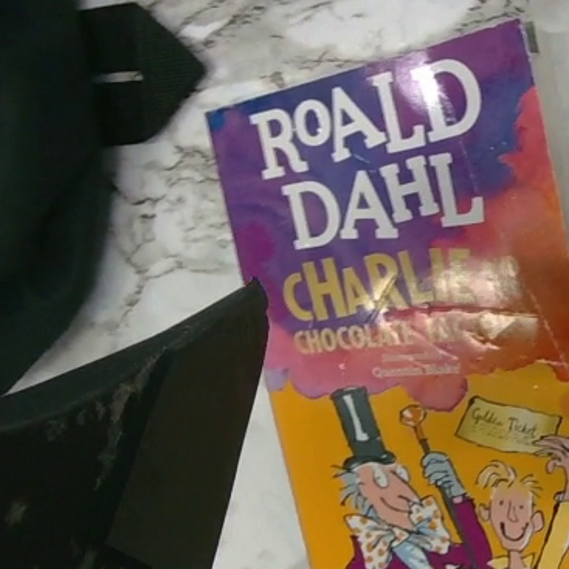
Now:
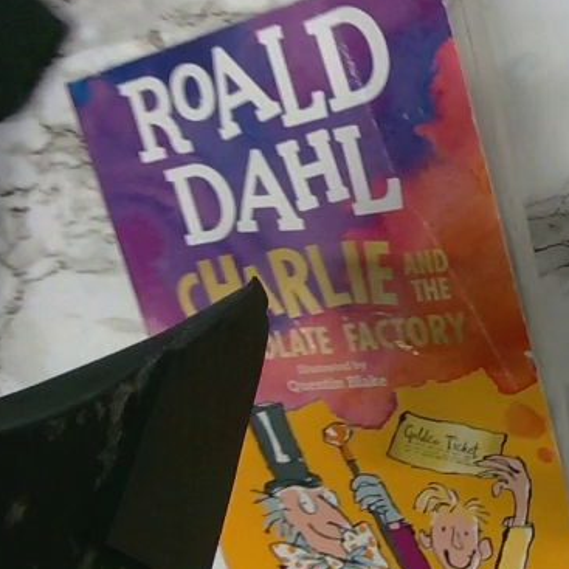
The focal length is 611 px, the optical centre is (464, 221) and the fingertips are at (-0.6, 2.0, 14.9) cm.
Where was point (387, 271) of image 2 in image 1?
[466, 274]
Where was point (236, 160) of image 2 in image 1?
[344, 179]
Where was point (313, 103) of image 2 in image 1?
[414, 134]
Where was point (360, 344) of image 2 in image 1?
[438, 337]
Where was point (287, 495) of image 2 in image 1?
[363, 470]
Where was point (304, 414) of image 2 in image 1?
[385, 398]
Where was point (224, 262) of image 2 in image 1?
[325, 264]
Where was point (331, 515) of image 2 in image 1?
[401, 489]
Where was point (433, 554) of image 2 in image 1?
[490, 526]
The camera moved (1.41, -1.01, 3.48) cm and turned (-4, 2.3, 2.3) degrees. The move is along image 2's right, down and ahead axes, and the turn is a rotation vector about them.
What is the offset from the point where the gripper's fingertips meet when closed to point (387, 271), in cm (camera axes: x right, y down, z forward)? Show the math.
Same point in image 1: (466, 274)
Lens distortion: small
Without the rotation = (466, 274) rotated by (4, -2.3, -2.3) degrees = (443, 232)
Shift in x = 443 − 387 = 56 px
Pixels from centre = 443 − 464 = -21 px
Depth = (focal length × move right − pixels from centre × move ahead) ÷ shift = (611 × 1.41 − (-21) × 3.48) ÷ 56 = (861.51 − (-73.08)) ÷ 56 = 934.59 ÷ 56 = 16.7 cm
Right of the camera = (x − centre x) × depth ÷ focal length = (387 − 464) × 16.7 ÷ 611 = -2.1 cm
Down from the camera = (y − centre y) × depth ÷ focal length = (271 − 221) × 16.7 ÷ 611 = 1.4 cm
From the fingertips = (right, down, depth) − fingertips = (-2.1, 1.4, 16.7) − (-0.6, 2.0, 14.9) = (-1.5, -0.6, 1.8) cm
Between the fingers? no
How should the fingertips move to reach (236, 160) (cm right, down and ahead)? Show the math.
Same point in image 1: (344, 179)
Lens distortion: small
Without the rotation = (344, 179) rotated by (4, -2.3, -2.3) degrees = (315, 141)
Shift in x = 315 − 236 = 79 px
Pixels from centre = 315 − 464 = -149 px
Depth = (focal length × move right − pixels from centre × move ahead) ÷ shift = (611 × 1.41 − (-149) × 3.48) ÷ 79 = (861.51 − (-518.52)) ÷ 79 = 1380.03 ÷ 79 = 17.5 cm
Right of the camera = (x − centre x) × depth ÷ focal length = (236 − 464) × 17.5 ÷ 611 = -6.5 cm
Down from the camera = (y − centre y) × depth ÷ focal length = (160 − 221) × 17.5 ÷ 611 = -1.7 cm
From the fingertips = (right, down, depth) − fingertips = (-6.5, -1.7, 17.5) − (-0.6, 2.0, 14.9) = (-5.9, -3.7, 2.6) cm
Between the fingers? no
